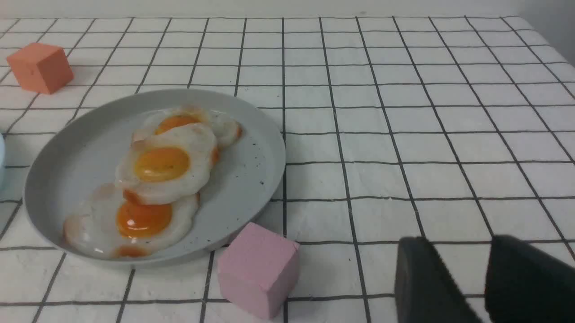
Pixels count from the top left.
- Depth reading at the spot at (102, 87)? I need it in mm.
- 409 millimeters
- Where along the depth axis is the spot at (273, 210), counting from the camera? I need it in mm.
- 292 millimeters
- What distance is the spot at (72, 132) from the camera at? I need it in mm.
- 333 millimeters
- Estimate how far from the lens the spot at (447, 202) is. I need it in mm.
- 297 millimeters
- For this image, determine the depth of the spot at (415, 254). I need it in mm.
- 96 millimeters
- Please report the distance between the lens and the spot at (412, 44). I need it in mm.
- 481 millimeters
- If you measured straight from the spot at (273, 210) to the spot at (412, 44) with a ruler, what would you get? I need it in mm.
- 300 millimeters
